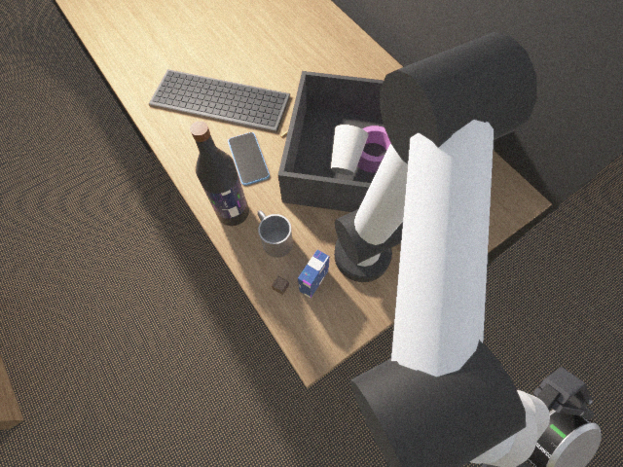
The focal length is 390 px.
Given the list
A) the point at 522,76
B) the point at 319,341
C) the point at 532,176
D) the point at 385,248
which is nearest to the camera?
the point at 522,76

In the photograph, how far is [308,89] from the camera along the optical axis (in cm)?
98.7

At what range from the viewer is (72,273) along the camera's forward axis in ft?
5.896

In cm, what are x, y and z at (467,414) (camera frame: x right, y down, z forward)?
(11.3, 13.1, 28.5)

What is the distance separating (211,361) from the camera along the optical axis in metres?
1.636

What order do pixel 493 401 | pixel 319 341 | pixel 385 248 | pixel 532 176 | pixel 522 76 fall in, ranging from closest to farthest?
pixel 493 401
pixel 522 76
pixel 385 248
pixel 319 341
pixel 532 176

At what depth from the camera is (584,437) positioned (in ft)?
1.419

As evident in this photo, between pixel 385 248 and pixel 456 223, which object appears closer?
pixel 456 223

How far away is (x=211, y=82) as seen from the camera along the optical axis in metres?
1.076

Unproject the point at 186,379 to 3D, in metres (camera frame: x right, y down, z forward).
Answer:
(-0.510, 0.598, 1.607)

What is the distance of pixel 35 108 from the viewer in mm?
2198

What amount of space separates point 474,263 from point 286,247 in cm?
56.6

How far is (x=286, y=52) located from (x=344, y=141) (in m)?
0.442

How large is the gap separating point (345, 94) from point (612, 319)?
5.180 ft

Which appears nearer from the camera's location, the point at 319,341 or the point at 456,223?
the point at 456,223

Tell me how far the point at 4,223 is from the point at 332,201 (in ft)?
6.025

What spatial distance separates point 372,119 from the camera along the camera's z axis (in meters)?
1.036

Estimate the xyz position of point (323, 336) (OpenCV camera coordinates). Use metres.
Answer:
(0.025, 0.211, 0.810)

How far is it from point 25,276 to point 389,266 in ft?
5.720

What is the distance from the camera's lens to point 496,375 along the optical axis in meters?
0.295

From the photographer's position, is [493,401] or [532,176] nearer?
[493,401]

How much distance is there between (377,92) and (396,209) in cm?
52.1

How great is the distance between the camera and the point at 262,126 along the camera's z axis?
1.014 m
